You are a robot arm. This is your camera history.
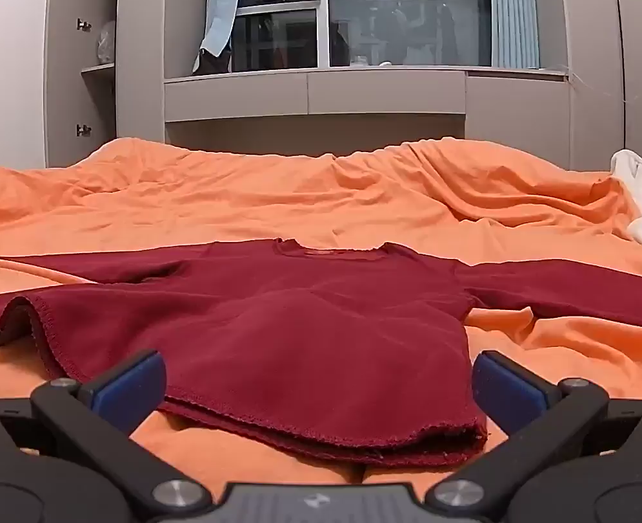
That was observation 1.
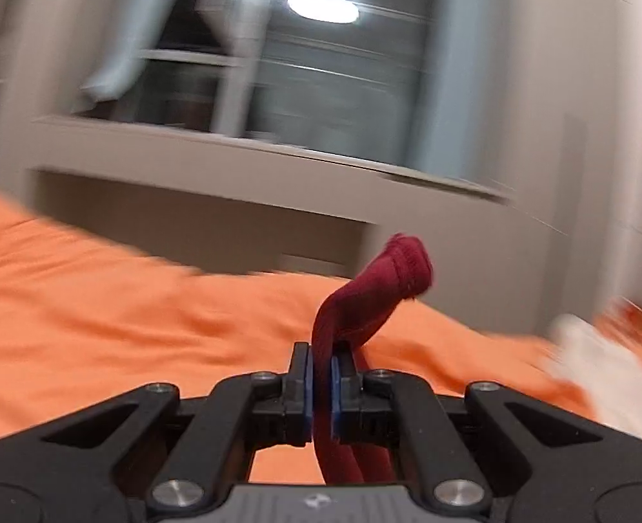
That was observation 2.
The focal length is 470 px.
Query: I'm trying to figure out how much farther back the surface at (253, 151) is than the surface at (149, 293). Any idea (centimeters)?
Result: 88.5 cm
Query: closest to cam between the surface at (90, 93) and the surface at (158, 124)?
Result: The surface at (90, 93)
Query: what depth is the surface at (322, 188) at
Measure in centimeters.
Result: 169.3 cm
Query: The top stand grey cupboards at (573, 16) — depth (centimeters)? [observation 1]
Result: 169.0 cm
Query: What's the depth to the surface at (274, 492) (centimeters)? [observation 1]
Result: 5.7 cm
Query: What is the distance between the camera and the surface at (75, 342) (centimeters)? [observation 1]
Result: 25.8 cm
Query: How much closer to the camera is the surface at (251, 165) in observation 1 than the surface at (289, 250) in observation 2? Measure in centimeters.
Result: 46.3 cm
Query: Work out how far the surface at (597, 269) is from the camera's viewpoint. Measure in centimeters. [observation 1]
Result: 49.3 cm
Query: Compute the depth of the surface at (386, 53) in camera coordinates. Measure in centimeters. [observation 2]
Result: 251.4 cm
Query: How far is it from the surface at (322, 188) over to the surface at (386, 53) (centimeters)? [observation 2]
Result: 128.1 cm
